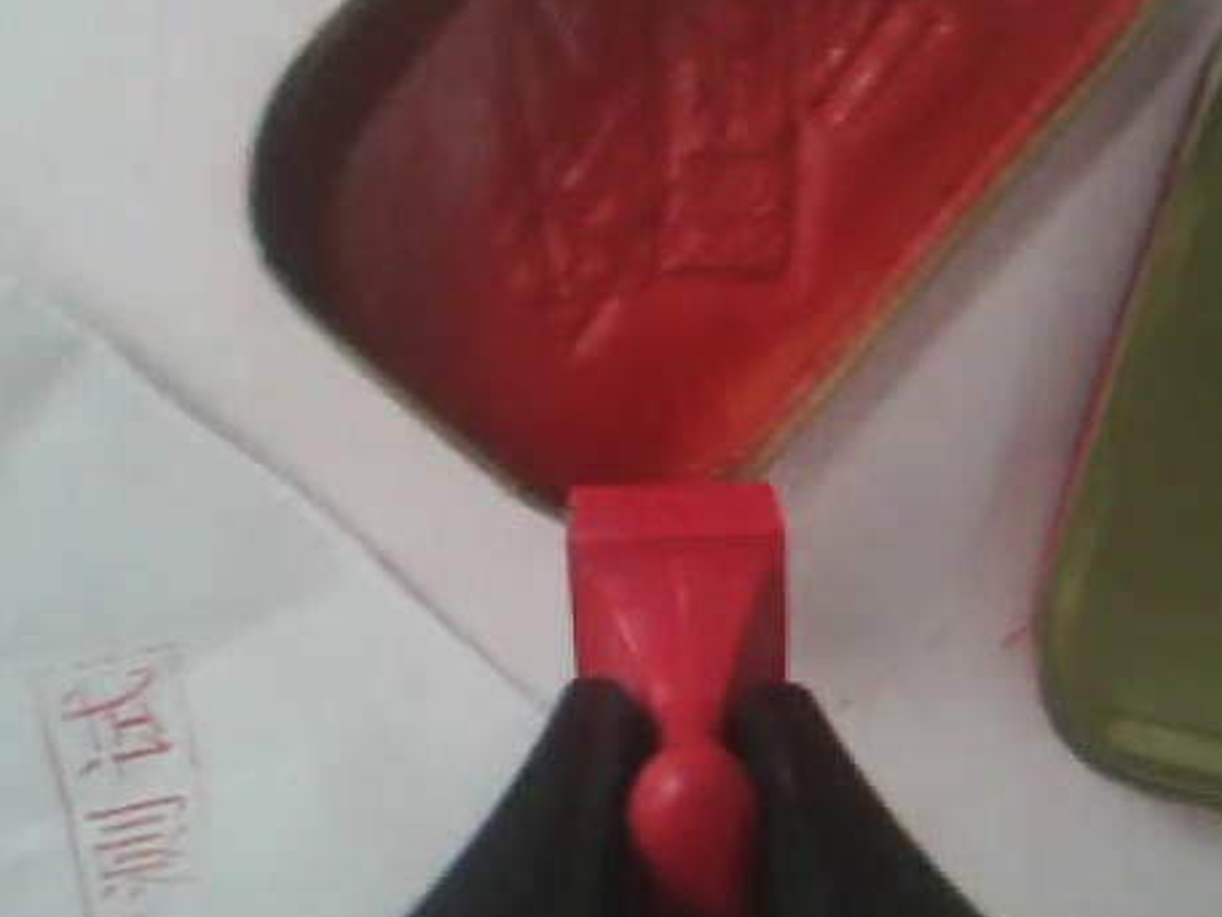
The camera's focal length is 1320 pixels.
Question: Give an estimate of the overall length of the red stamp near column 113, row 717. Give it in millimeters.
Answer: 39 millimeters

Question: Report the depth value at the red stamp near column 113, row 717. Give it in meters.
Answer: 0.198 meters

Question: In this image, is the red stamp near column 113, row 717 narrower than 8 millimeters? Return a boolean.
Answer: False

